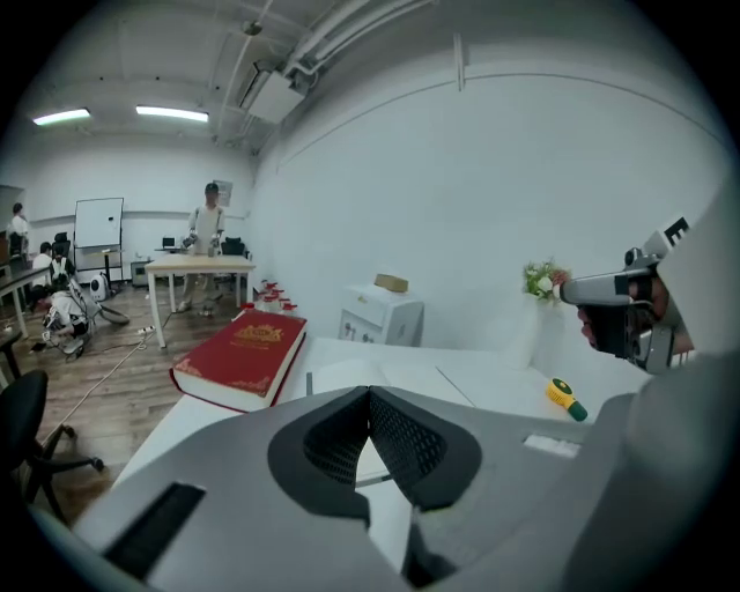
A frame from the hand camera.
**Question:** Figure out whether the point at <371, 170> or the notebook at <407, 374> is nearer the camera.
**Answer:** notebook at <407, 374>

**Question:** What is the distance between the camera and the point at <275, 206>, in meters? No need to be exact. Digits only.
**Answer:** 2.23

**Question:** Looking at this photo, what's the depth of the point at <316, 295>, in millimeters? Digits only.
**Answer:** 1539

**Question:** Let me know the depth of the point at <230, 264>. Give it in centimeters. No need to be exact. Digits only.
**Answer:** 147

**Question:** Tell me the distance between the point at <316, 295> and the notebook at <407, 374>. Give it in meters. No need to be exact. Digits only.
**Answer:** 1.30

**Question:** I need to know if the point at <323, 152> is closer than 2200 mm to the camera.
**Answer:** Yep.

